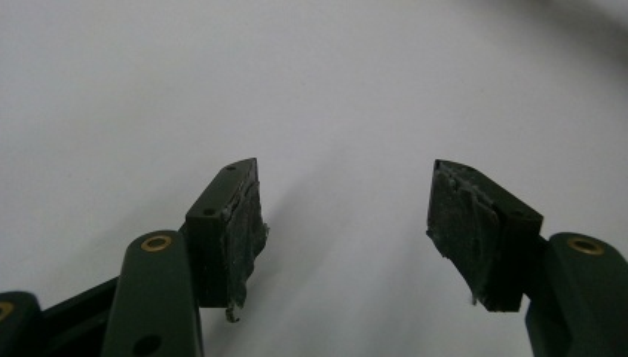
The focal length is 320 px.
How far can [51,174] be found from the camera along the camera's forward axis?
0.397 ft

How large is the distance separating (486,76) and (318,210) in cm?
14.8

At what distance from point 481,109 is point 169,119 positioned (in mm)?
171

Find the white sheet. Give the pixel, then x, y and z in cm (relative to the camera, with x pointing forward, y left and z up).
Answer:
(311, 89), at (16.7, 0.2, 4.6)

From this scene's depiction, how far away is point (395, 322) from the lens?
12.5 cm

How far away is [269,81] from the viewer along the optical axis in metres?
0.164

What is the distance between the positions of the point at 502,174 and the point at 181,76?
0.562 feet

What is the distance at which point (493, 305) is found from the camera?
0.077 metres

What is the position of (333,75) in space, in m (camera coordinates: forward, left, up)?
(0.175, -0.010, 0.056)

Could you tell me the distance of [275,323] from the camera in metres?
0.116

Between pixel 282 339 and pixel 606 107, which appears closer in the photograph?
pixel 282 339

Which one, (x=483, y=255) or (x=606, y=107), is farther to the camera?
(x=606, y=107)

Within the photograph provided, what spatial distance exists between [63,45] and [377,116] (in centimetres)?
15.3

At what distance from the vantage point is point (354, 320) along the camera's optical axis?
0.402 feet

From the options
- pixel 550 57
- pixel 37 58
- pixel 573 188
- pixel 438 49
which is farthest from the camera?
pixel 550 57

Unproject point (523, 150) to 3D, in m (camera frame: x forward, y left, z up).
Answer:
(0.183, -0.119, 0.016)

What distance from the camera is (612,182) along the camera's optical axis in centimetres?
18.7

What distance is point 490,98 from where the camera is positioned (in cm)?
19.6
